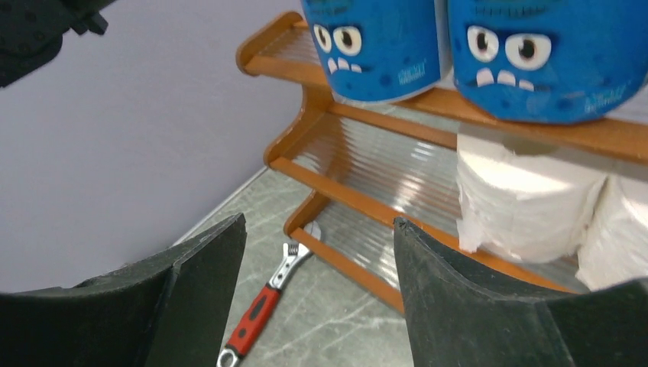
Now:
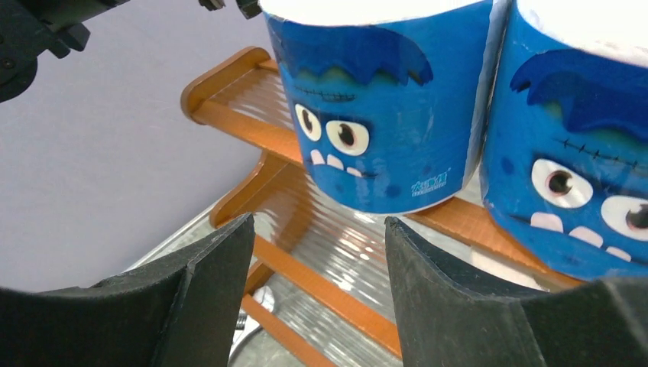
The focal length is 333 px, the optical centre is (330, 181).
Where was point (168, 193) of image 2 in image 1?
[230, 154]
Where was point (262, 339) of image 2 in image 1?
[312, 262]
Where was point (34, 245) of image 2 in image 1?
[134, 196]
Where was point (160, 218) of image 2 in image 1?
[225, 177]
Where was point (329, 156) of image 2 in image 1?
[339, 59]
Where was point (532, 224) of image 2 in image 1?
[478, 84]
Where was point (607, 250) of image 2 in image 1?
[520, 85]
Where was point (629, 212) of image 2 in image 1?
[519, 49]
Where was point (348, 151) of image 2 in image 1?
[350, 52]
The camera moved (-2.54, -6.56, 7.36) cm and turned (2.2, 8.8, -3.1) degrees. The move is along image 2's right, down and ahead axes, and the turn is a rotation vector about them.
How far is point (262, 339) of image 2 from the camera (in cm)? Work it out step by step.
In image 1: (312, 262)
Lens distortion: small
With the camera's turn undone = (312, 262) rotated by (-2.2, -8.8, 3.1) degrees = (255, 275)
Disparity in y = 275 − 339 = -64 px
Pixels from centre = 275 − 181 = 94 px
Depth = (focal length × move down − pixels from centre × move ahead) / disparity = (333 × (-6.56) − 94 × 7.36) / (-64) = (-2184.48 − 691.84) / (-64) = -2876.32 / (-64) = 44.9 cm
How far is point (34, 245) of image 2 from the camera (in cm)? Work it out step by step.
In image 1: (134, 196)
Lens distortion: small
With the camera's turn undone = (134, 196) rotated by (-2.2, -8.8, 3.1) degrees = (56, 198)
Disparity in y = 198 − 245 = -47 px
Pixels from centre = 198 − 181 = 17 px
Depth = (focal length × move down − pixels from centre × move ahead) / disparity = (333 × (-6.56) − 17 × 7.36) / (-47) = (-2184.48 − 125.12) / (-47) = -2309.6 / (-47) = 49.1 cm
